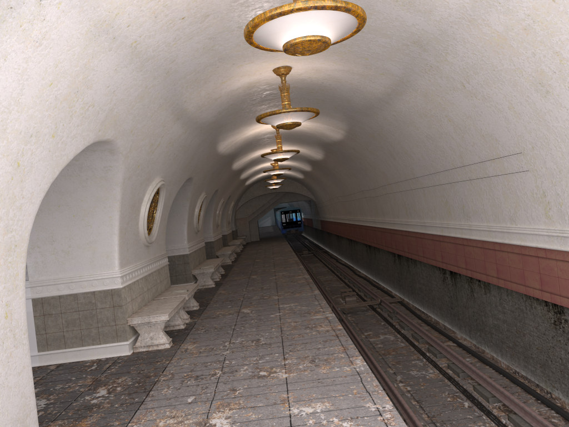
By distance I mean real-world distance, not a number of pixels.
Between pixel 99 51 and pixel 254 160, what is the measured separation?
14.9 m

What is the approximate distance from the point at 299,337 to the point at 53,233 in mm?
3813

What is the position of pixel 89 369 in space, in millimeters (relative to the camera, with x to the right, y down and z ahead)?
(-2614, 2086, 6595)

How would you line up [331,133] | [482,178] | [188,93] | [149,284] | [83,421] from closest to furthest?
[83,421], [188,93], [482,178], [149,284], [331,133]

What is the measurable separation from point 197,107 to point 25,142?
4065 millimetres

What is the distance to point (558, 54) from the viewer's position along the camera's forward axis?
14.6 feet

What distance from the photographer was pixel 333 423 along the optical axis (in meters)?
4.10

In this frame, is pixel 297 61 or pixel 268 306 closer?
pixel 297 61

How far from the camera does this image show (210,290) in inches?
498

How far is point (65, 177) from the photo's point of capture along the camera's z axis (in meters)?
6.55

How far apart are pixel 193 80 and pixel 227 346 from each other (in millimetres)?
3682

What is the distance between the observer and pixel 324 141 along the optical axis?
14364mm

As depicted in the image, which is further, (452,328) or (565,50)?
(452,328)

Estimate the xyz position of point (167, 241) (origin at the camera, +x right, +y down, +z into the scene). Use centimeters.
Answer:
(-311, 75, 1312)

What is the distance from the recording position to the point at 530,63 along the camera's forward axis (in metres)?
4.84

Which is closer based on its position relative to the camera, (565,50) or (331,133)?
(565,50)

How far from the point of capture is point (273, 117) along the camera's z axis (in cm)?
740

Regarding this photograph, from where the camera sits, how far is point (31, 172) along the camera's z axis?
424 cm

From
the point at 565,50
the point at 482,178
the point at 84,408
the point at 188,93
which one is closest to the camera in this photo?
the point at 565,50

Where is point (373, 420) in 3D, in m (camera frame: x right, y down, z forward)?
(0.73, 1.71, 4.06)

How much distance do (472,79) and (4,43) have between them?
491 centimetres

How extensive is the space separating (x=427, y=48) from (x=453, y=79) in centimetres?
60

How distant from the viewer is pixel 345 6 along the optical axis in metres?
3.64
